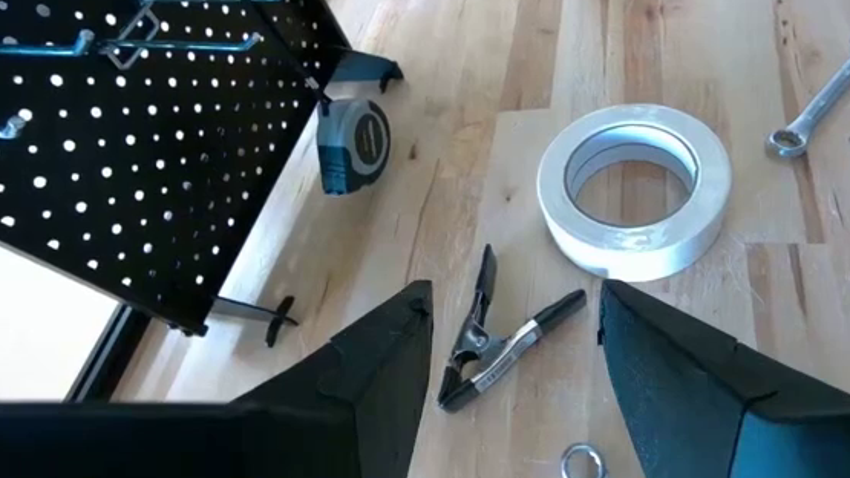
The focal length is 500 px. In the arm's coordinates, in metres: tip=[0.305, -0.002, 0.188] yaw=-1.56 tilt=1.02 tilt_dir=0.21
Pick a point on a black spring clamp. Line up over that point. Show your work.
Black spring clamp: pixel (496, 343)
Going straight down, the gripper lands at: (610, 464)
Gap right in the picture ≈ -0.053 m
Gap up in the picture ≈ 0.064 m
Picture right, in the arm's axes = (cos(yaw), sin(yaw)) = (cos(-1.56), sin(-1.56)) = (0.011, -1.000)
Picture up, in the arm's axes = (-sin(yaw), cos(yaw)) = (1.000, 0.011)
Move = gap right × picture right + gap up × picture up = -0.053 × (0.011, -1.000) + 0.064 × (1.000, 0.011) = (0.063, 0.054) m
Goal = tip + move = (0.305, -0.002) + (0.063, 0.054) = (0.368, 0.052) m
Distance to move = √(0.063² + 0.054²) = 0.083 m
Lined up to begin with (within 0.02 m)? 0.083 ≥ 0.02, so no
